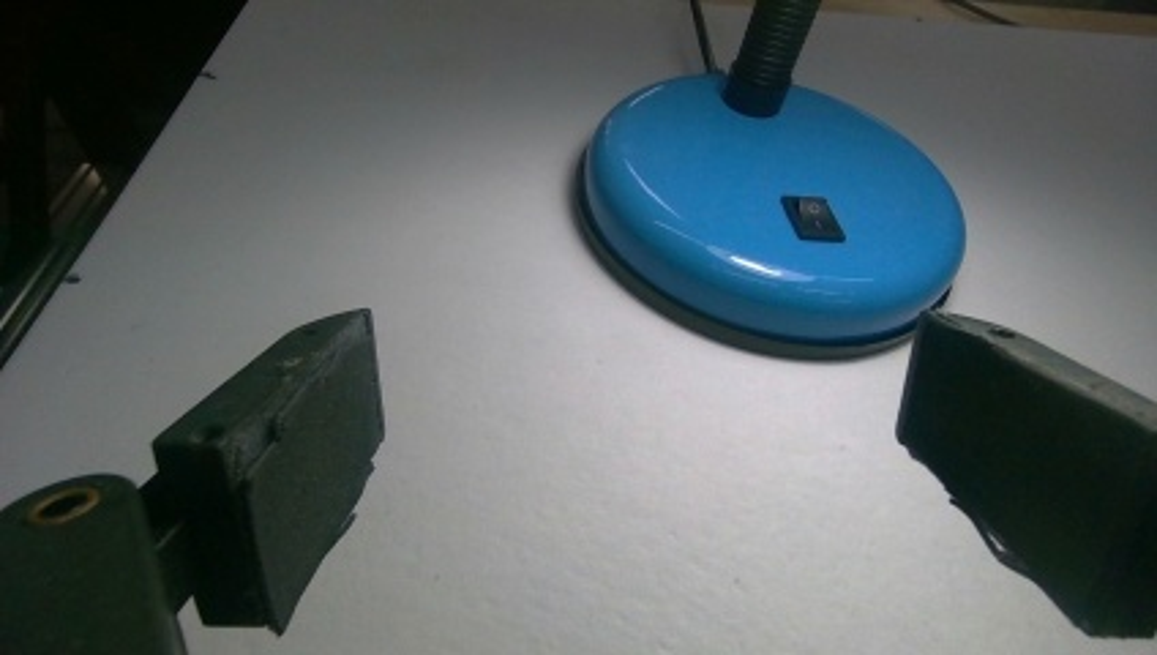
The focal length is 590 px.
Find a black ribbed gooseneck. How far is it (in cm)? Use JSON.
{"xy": [746, 83], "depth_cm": 22.5}
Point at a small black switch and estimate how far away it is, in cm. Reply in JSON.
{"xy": [809, 211], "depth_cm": 19.2}
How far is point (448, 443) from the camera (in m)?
0.152
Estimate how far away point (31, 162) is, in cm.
105.3
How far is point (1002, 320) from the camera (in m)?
0.206
